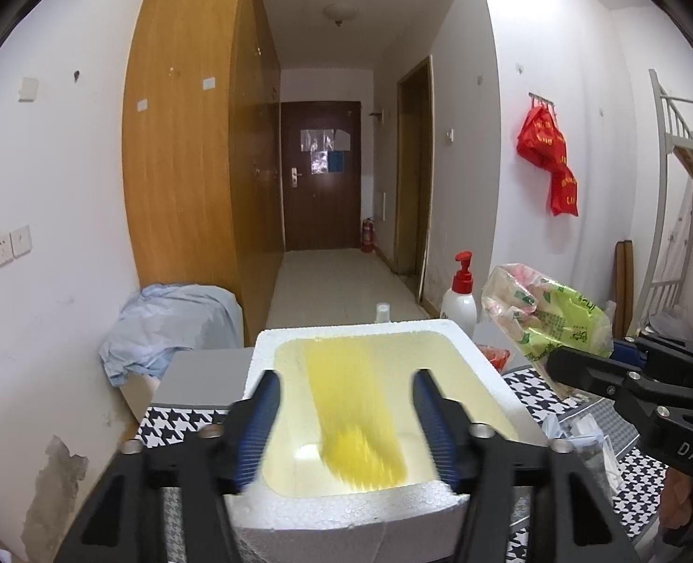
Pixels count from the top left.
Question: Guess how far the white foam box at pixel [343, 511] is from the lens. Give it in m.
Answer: That's 0.095m.

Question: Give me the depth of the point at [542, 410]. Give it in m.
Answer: Roughly 0.318m.

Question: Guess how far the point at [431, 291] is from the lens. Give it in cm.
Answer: I'd estimate 214.9cm.

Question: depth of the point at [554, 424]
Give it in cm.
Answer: 27.1cm from the camera.

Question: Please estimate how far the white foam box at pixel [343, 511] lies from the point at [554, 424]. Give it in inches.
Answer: It comes to 13.5in.

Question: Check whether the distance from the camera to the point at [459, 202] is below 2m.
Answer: Yep

